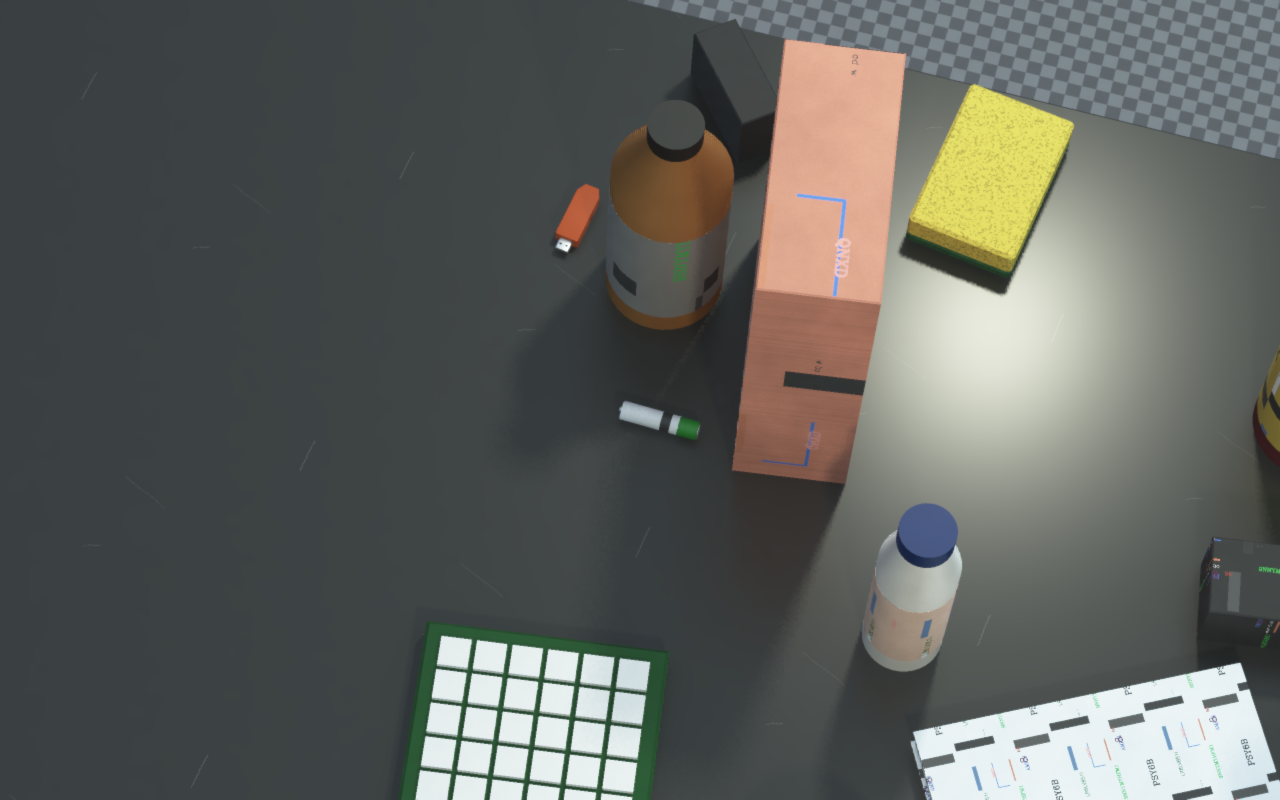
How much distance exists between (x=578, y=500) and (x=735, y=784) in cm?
18.3

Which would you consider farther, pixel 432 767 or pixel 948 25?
pixel 948 25

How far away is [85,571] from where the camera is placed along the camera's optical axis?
1.938 meters

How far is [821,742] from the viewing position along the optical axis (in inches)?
75.13

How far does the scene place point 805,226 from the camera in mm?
1801

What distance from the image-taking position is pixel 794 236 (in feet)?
5.901

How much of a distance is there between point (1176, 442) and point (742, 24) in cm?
106.5

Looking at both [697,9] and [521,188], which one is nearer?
[521,188]

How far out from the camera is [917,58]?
9.752 ft

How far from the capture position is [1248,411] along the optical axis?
2.002 metres

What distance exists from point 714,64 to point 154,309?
34.3 centimetres

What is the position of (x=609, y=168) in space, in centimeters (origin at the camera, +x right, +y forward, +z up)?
(-1.7, 205.7, 13.2)

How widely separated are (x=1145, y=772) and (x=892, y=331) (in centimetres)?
29.3

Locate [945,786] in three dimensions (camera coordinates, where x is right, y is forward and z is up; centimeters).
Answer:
(15.9, 188.3, -20.1)

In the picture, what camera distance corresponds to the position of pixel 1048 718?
1902 mm

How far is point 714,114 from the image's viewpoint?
2.069 meters
